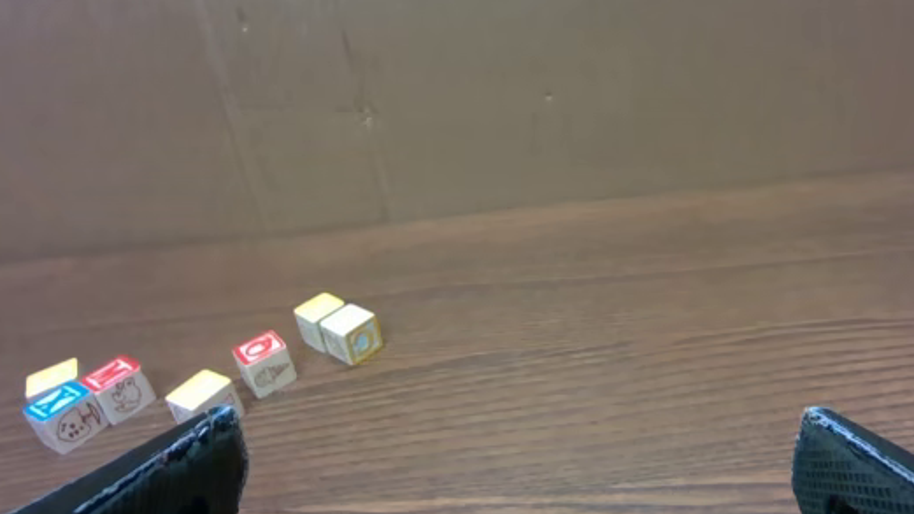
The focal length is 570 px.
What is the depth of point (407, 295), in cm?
49.9
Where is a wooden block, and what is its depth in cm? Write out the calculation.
Location: (121, 388)
Endpoints: (106, 365), (134, 412)
Span in the image = √((134 - 106)² + (412 - 365)²) = 55 px
Actual span ≈ 3.8 cm
Depth = focal length · actual span / span in the image = 570 · 3.8 / 55 = 39.4 cm
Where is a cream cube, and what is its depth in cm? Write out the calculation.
Location: (207, 392)
Endpoints: (167, 399), (235, 391)
Span in the image = √((235 - 167)² + (399 - 391)²) = 68 px
Actual span ≈ 4.1 cm
Depth = focal length · actual span / span in the image = 570 · 4.1 / 68 = 34.4 cm
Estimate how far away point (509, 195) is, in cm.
63.6
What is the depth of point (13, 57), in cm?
58.2
